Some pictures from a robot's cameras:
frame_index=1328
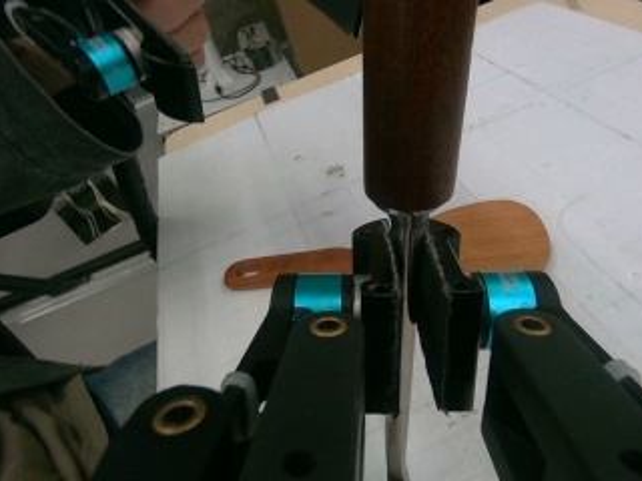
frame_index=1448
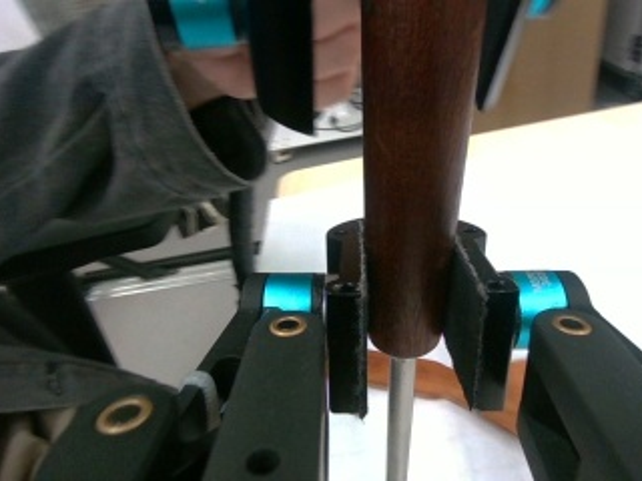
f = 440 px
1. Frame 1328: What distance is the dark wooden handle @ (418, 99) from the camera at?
6.7 centimeters.
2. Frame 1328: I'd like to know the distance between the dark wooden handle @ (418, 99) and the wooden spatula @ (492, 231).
23.1 centimeters.
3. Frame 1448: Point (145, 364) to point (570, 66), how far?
191.5 centimeters.
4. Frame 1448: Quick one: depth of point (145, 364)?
131.3 centimeters.
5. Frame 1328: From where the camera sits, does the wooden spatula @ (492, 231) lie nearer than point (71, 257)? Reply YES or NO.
YES.
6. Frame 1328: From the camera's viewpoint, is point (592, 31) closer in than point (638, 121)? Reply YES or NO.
NO.
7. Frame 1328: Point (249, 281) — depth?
31.5 centimeters.
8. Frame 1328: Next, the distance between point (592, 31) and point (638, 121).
17.6 centimeters.
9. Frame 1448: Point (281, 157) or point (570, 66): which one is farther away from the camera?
Point (281, 157).
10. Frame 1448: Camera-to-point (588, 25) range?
161.1 centimeters.
